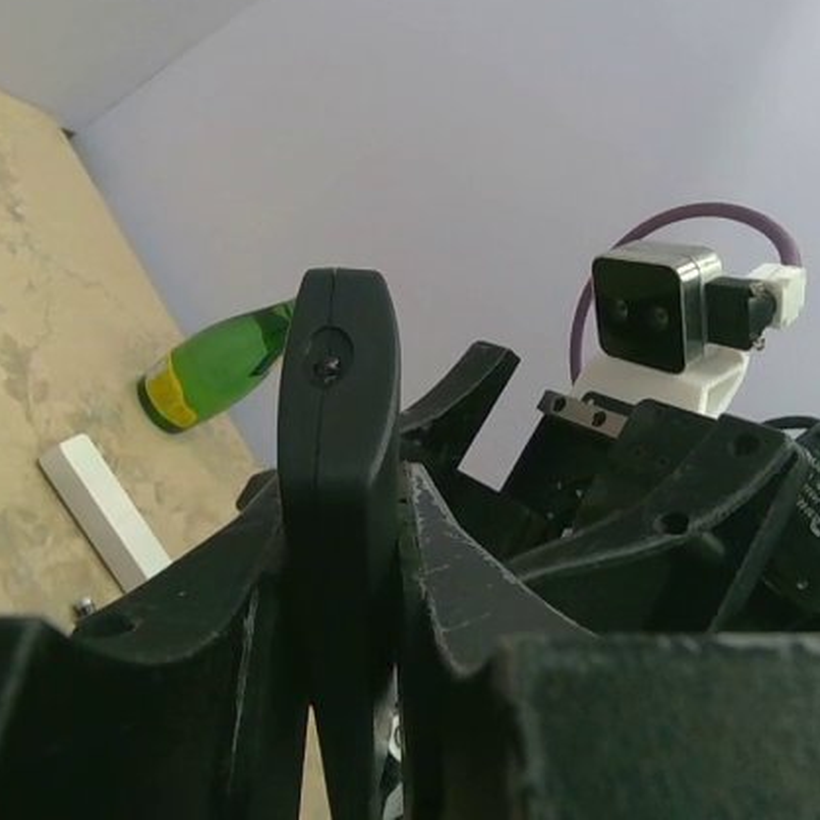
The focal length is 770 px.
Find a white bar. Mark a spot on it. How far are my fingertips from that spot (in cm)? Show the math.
Where the fingertips would meet: at (357, 481), depth ≈ 14.8 cm
White bar: at (75, 465), depth ≈ 48.1 cm
Ahead = object depth - fingertip depth = 48.1 - 14.8 = 33.3 cm
Right of the fingertips ≈ -19.6 cm
Down from the fingertips ≈ 4.5 cm
Total distance = sqrt(ahead^2 + right^2 + down^2) = sqrt(33.3^2 + (-19.6)^2 + 4.5^2) = 38.9 cm
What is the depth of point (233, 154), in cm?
84.5
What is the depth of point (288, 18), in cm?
83.9
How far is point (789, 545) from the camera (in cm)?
27.5
